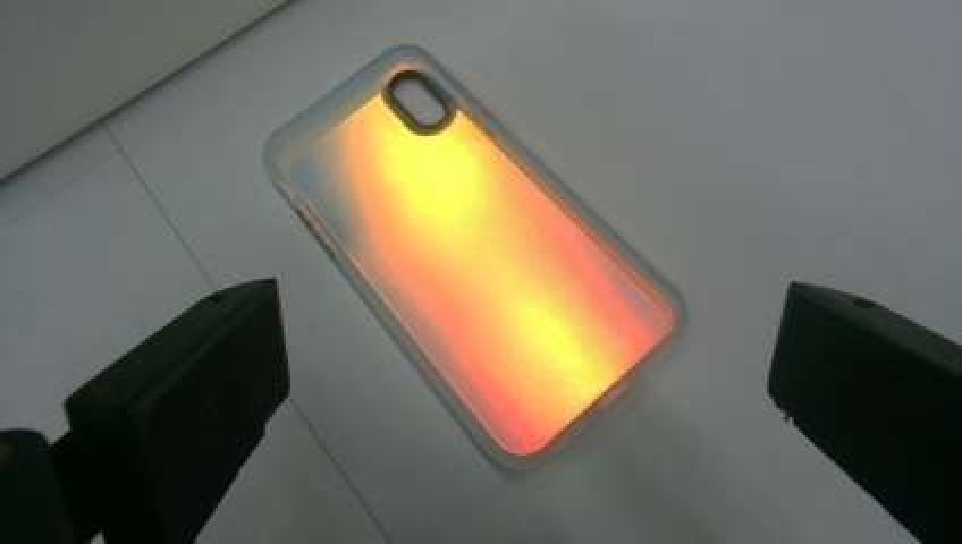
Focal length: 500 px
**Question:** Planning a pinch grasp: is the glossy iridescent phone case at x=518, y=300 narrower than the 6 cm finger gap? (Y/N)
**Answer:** N

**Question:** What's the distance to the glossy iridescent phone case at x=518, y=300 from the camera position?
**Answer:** 16.0 cm

